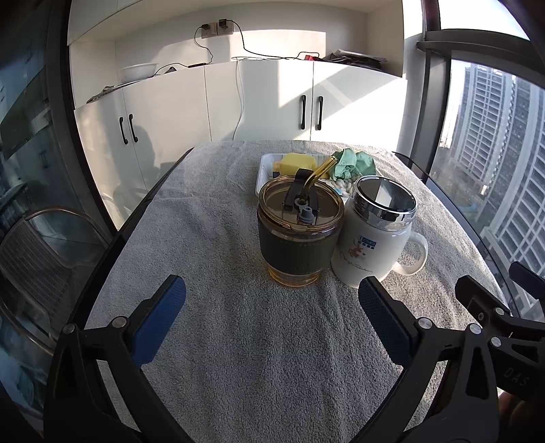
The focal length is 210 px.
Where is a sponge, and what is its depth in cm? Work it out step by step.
Location: (292, 160)
Edges: (279, 164), (316, 164)
Span in pixels = 316 - 279 = 37 px
Real span ≈ 7.5 cm
Distance = focal length · real span / span in pixels = 210 · 7.5 / 37 = 42.6 cm
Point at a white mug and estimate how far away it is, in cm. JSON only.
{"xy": [381, 208], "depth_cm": 17.7}
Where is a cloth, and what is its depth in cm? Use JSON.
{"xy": [353, 163], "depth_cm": 36.2}
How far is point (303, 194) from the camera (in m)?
0.21
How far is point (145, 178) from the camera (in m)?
0.87
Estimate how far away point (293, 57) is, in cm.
85.0
